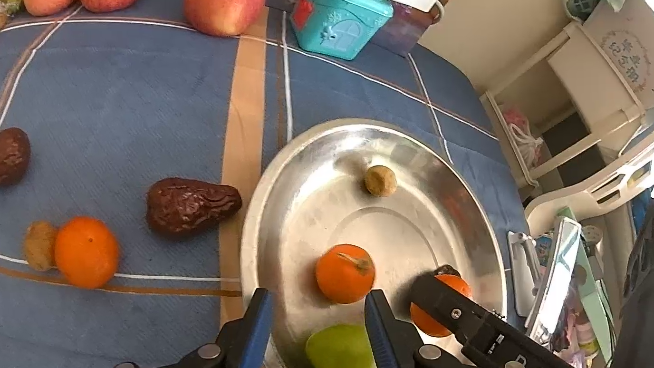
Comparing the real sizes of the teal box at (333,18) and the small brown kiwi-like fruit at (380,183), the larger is the teal box.
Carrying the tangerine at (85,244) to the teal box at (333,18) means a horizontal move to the right in the frame.
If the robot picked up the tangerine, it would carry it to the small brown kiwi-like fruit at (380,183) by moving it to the right in the frame.
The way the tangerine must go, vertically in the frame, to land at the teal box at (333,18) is up.
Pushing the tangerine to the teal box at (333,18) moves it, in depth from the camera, farther
